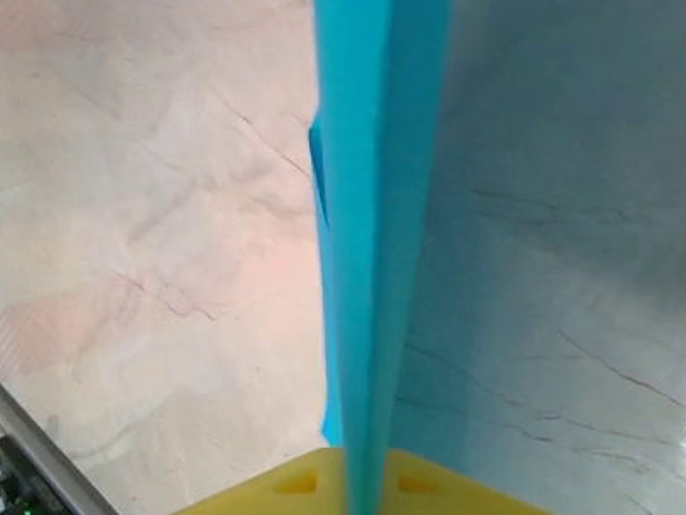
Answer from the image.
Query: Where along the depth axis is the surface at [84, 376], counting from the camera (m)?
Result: 0.342 metres, roughly.
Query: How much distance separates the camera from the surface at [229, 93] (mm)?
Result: Roughly 186 millimetres from the viewpoint.
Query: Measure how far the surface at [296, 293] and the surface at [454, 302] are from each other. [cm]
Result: Straight line: 5.7 centimetres.
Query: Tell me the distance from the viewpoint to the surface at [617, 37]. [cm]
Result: About 10.5 centimetres from the camera.
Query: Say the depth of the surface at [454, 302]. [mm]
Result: The depth is 145 millimetres.
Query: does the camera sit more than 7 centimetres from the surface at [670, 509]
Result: Yes
